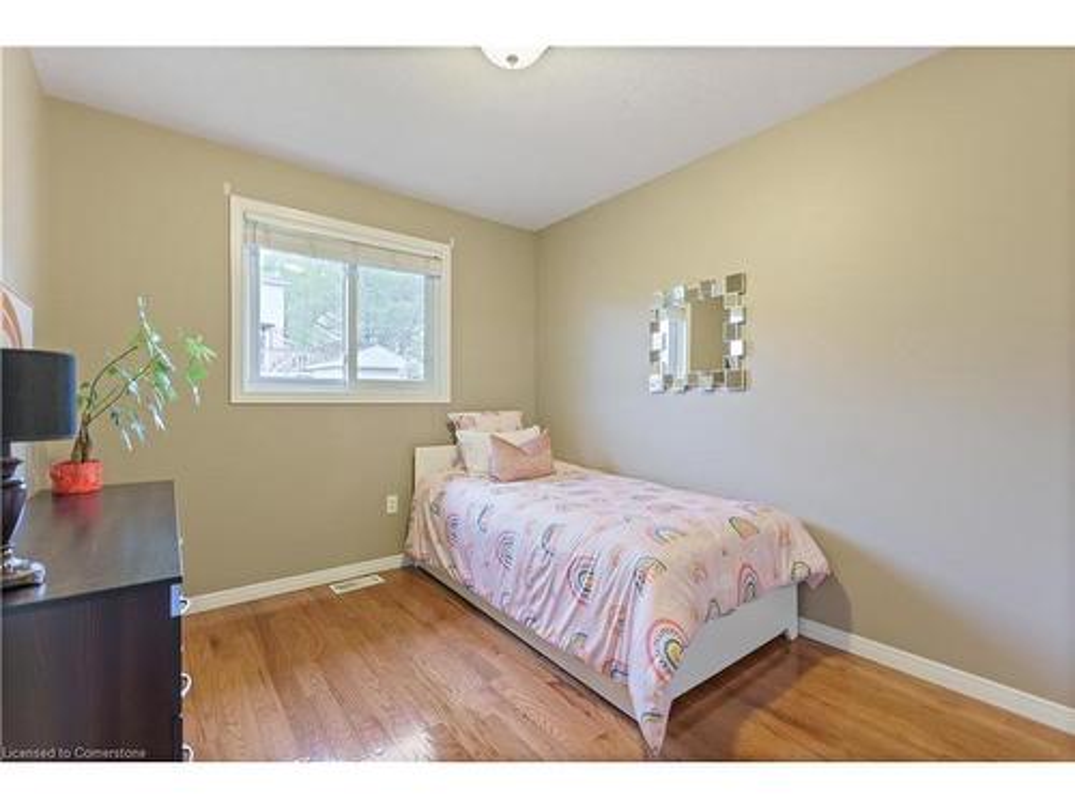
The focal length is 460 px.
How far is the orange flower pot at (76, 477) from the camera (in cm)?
165.2
